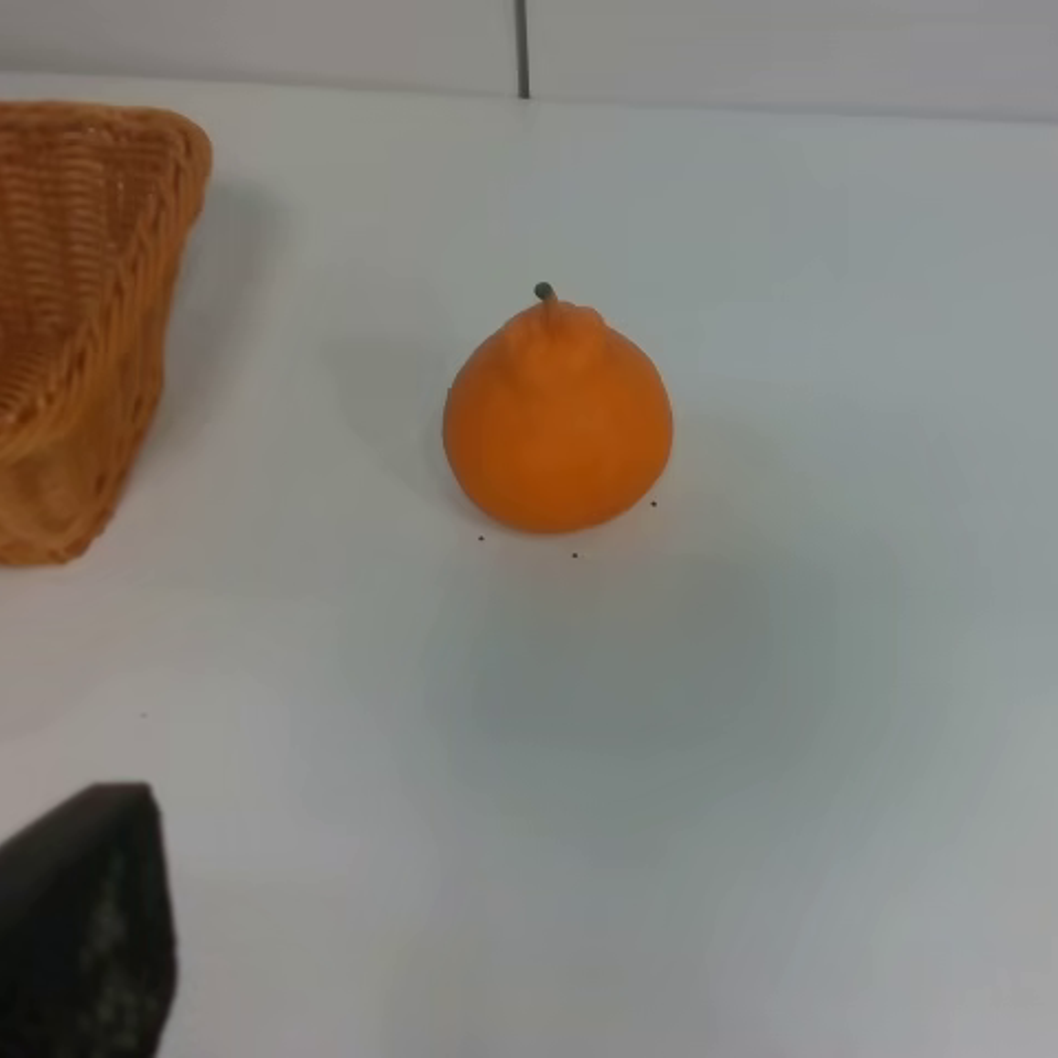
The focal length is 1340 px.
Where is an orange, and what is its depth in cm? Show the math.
Pixel: (556, 413)
Endpoints: (479, 506), (635, 345)
Apparent size = √((635 − 479)² + (506 − 345)²) = 224 px
True size ≈ 8.1 cm
Depth = focal length × true size ÷ apparent size = 1340 × 8.1 ÷ 224 = 48.5 cm
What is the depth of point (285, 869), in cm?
41.0
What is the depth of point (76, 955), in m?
0.099
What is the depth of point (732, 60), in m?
0.682
